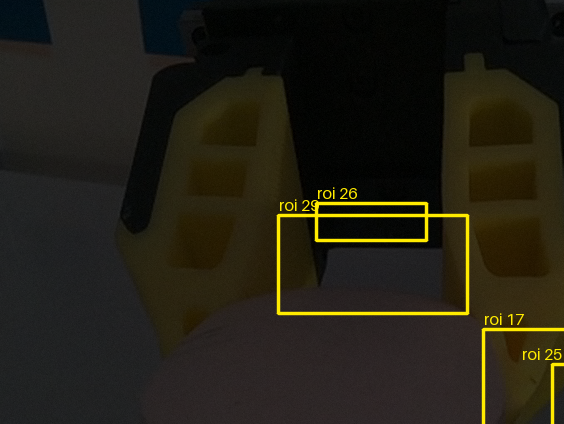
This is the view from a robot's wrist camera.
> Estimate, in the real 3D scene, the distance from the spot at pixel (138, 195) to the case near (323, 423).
about 6.7cm
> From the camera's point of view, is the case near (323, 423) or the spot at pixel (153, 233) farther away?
the spot at pixel (153, 233)
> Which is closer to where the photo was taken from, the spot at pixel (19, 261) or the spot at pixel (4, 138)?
the spot at pixel (19, 261)
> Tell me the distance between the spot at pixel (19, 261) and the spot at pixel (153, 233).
about 55.9cm
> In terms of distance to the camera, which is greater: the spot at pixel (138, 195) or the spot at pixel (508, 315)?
the spot at pixel (138, 195)
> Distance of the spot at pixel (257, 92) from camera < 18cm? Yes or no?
yes
